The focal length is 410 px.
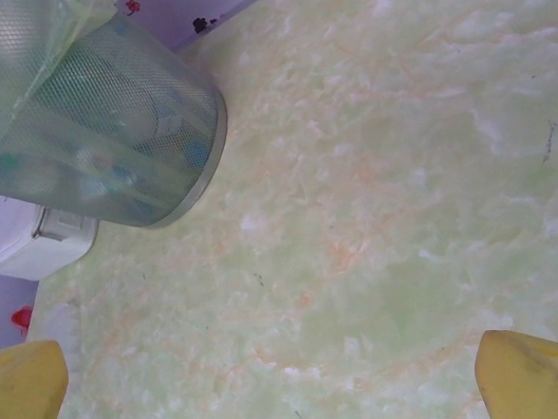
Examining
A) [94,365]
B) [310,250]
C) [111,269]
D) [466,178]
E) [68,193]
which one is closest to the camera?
[466,178]

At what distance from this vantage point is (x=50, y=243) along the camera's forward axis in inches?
22.16

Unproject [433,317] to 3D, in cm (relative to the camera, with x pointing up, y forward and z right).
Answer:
(-7.3, 28.6, 10.5)

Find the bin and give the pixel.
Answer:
(99,120)

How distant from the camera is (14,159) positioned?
0.339m

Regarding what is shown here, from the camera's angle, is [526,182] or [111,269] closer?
[526,182]

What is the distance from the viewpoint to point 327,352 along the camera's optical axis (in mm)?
326

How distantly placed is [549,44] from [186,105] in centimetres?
32.5

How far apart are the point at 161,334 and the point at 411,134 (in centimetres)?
33.1

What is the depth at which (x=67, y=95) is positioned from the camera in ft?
1.092

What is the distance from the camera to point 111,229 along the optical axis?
586mm

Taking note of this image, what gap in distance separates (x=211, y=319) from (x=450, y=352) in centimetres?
22.7

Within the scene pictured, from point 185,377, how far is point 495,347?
0.378 meters

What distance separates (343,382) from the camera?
311 millimetres

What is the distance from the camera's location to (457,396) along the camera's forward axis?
0.865 feet

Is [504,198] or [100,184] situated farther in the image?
[100,184]

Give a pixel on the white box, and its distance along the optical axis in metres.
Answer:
(32,243), 0.551 metres

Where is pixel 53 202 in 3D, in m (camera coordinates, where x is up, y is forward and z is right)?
(0.007, 0.412, -0.233)

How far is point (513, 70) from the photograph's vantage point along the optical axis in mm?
299
